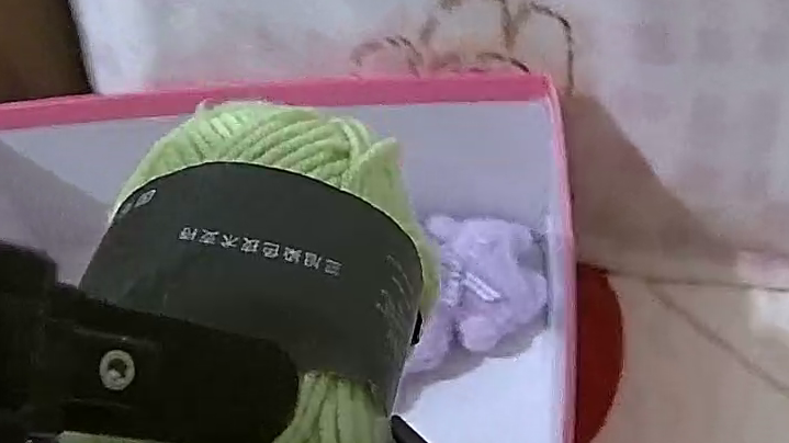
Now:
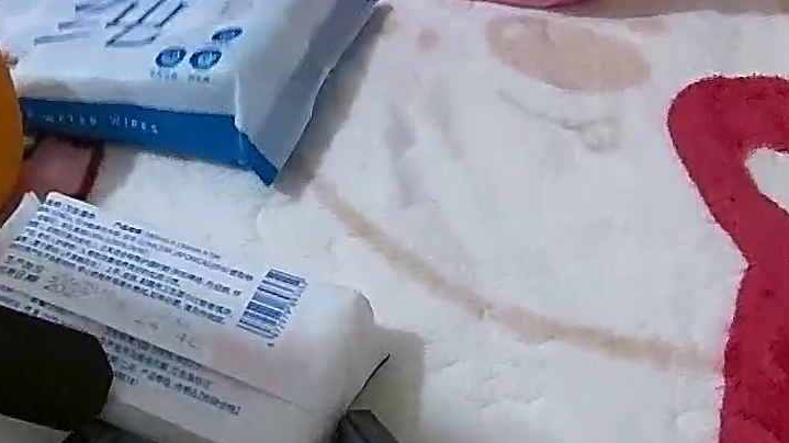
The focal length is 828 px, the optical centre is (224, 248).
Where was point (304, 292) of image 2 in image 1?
out of view
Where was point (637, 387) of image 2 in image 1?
out of view
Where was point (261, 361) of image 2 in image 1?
out of view
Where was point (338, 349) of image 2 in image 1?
out of view
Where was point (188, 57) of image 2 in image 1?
out of view
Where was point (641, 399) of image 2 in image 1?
out of view
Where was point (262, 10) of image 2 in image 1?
out of view
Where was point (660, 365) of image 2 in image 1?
out of view
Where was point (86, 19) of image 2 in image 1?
out of view
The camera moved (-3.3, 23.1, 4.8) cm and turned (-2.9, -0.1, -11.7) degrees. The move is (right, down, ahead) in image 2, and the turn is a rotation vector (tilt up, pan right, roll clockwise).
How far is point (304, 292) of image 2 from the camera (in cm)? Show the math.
Same point in image 1: out of view, so can't triangulate
Depth ≈ 13.2 cm
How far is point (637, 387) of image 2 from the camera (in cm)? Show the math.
Same point in image 1: out of view, so can't triangulate
Depth ≈ 14.2 cm
